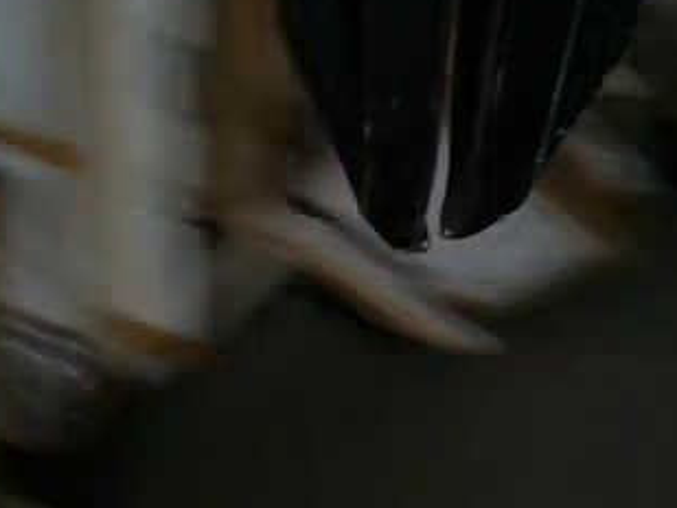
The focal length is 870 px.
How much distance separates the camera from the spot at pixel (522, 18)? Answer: Roughly 7.9 cm
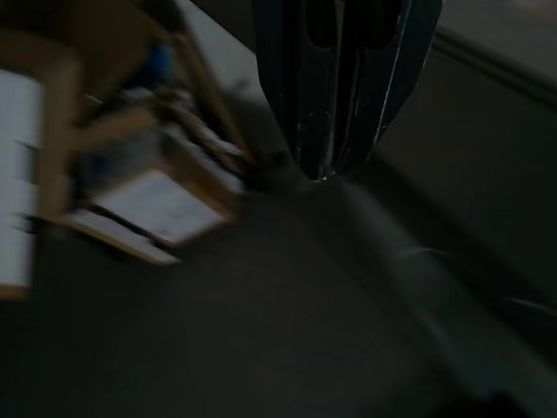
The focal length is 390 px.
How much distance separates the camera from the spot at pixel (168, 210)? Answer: Roughly 65.4 cm
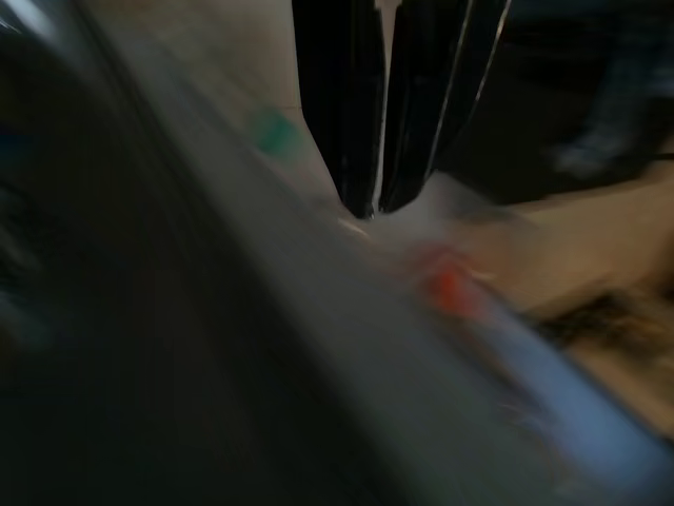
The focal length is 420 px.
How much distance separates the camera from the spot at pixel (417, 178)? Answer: Roughly 9.1 cm
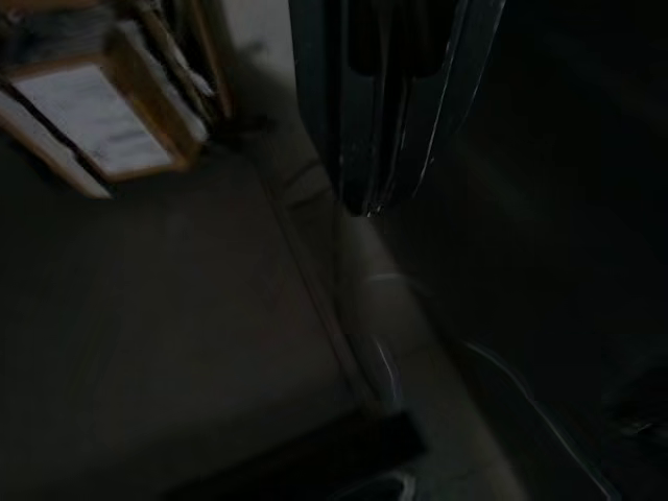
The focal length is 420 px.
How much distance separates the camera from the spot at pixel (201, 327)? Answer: Roughly 53.0 cm
